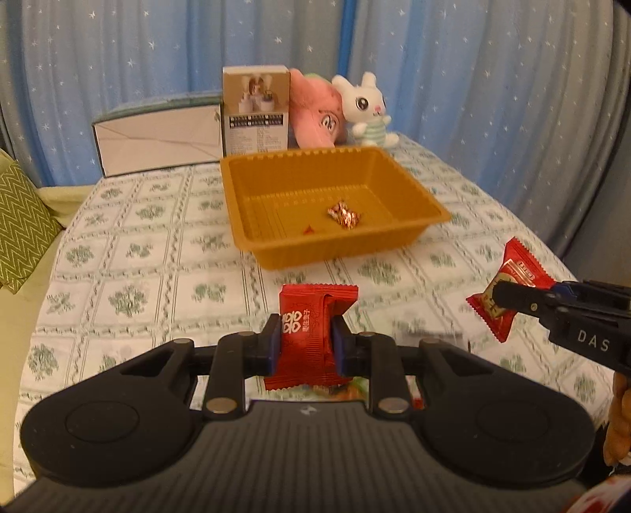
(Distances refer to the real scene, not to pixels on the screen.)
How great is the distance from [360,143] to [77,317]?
60.6cm

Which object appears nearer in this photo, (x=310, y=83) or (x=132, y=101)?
(x=310, y=83)

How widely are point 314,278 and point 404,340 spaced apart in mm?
130

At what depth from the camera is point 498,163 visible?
92.8cm

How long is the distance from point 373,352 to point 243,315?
227 millimetres

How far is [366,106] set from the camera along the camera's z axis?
1.847 feet

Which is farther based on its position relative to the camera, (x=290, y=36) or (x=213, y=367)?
(x=290, y=36)

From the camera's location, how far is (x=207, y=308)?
0.972ft

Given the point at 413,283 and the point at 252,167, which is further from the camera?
the point at 252,167

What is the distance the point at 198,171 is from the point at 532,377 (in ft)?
2.049

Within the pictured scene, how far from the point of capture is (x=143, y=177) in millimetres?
507

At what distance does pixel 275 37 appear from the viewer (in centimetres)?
67.5

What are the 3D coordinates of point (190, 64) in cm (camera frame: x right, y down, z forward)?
(-36.1, -56.9, 72.4)

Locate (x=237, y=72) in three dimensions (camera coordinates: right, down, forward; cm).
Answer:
(-13.6, -34.1, 48.2)

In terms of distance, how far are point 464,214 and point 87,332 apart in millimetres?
593

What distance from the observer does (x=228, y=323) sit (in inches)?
11.23

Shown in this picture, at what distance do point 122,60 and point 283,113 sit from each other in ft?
2.078

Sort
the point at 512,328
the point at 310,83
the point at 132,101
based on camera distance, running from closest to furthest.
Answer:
the point at 512,328 < the point at 310,83 < the point at 132,101

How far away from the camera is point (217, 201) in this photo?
0.448 m

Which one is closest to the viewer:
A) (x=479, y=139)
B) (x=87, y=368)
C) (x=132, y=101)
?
(x=87, y=368)

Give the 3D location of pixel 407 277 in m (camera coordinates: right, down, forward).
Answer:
(0.124, 0.035, 0.351)

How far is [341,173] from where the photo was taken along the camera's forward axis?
1.588ft

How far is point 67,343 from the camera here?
0.749 ft
